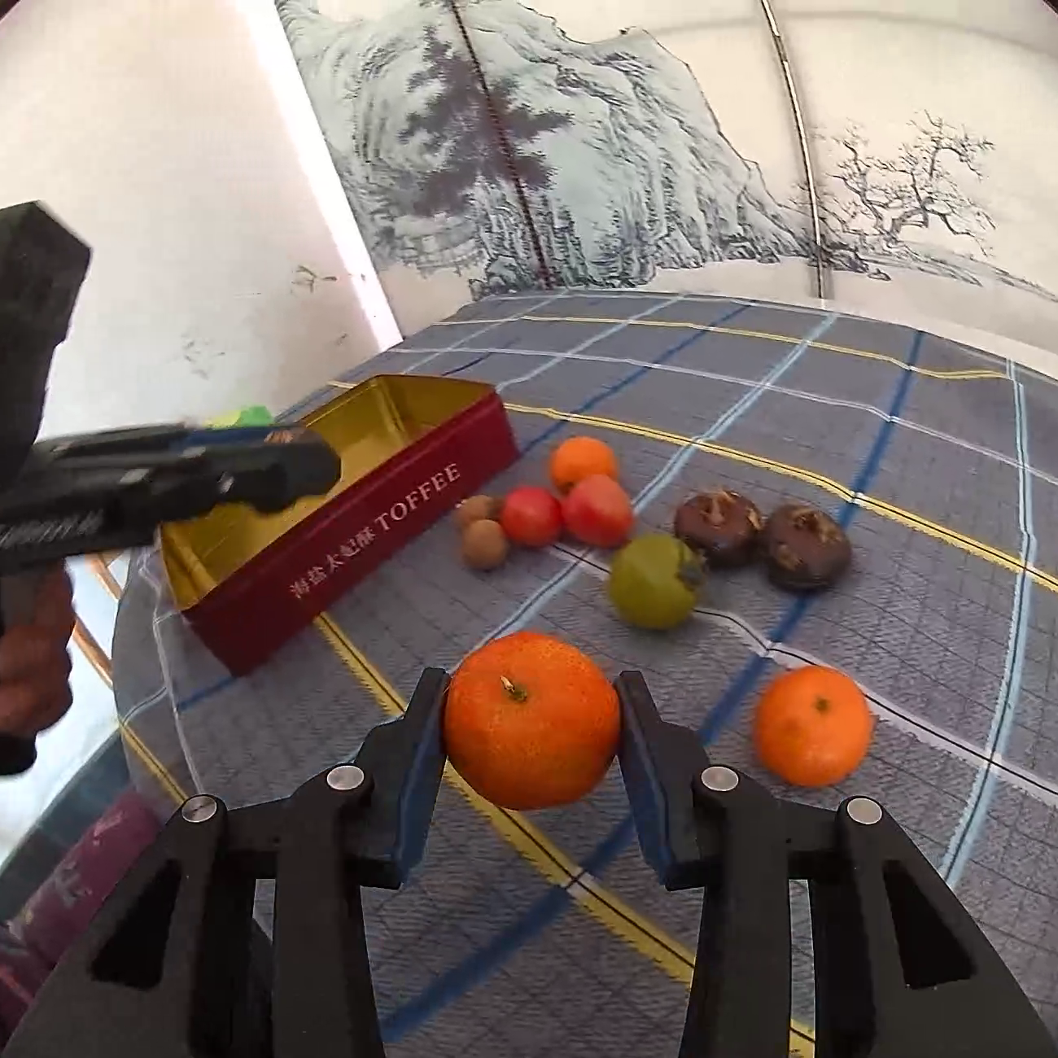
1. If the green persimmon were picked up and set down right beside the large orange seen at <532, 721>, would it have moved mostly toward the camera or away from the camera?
toward the camera
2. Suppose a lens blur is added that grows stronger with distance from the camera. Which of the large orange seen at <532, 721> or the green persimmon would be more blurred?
the green persimmon
